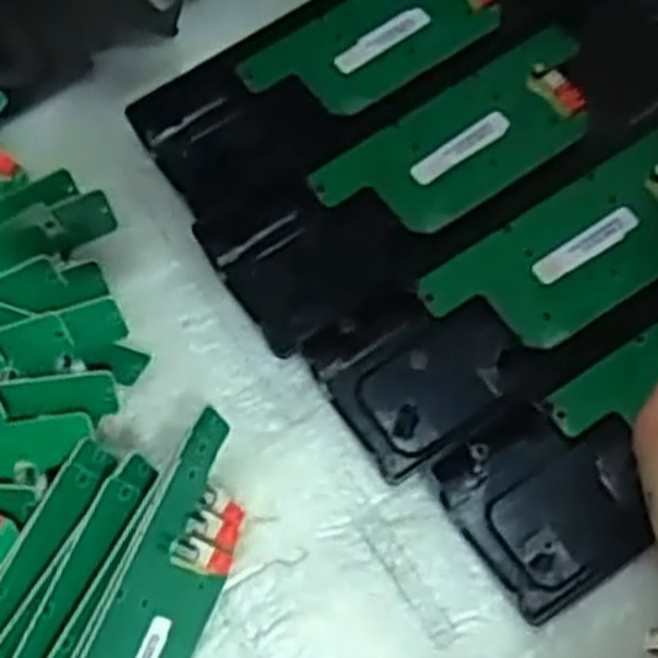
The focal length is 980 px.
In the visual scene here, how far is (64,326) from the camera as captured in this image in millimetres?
360

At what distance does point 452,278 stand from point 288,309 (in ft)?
0.224

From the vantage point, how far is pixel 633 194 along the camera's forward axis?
41.7cm

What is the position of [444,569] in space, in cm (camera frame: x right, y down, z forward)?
(4.3, 9.1, 37.3)

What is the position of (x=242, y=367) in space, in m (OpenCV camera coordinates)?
(-0.036, 0.016, 0.407)

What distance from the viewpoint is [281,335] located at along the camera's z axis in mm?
403

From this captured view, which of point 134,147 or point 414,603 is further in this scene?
point 134,147

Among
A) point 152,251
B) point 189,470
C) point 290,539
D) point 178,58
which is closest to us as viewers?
point 189,470

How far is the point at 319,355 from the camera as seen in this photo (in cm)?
39.8

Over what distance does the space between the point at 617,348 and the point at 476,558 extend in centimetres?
10.0

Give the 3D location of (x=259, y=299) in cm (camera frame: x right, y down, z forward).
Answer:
(-2.9, -1.3, 40.9)

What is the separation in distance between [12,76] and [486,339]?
0.245 meters

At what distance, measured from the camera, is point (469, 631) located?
1.185 feet

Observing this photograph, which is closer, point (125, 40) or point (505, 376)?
point (505, 376)

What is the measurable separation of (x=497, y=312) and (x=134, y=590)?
177 millimetres

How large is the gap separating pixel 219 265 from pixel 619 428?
175 millimetres

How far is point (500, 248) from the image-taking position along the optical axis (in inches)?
16.21

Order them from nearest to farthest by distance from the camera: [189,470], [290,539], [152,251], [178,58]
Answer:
1. [189,470]
2. [290,539]
3. [152,251]
4. [178,58]

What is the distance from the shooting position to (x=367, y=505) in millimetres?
384

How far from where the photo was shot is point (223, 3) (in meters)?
0.475

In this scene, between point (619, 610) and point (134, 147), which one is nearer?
point (619, 610)

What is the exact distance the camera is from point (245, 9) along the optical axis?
0.479 meters

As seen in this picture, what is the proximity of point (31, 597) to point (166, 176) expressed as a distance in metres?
0.192
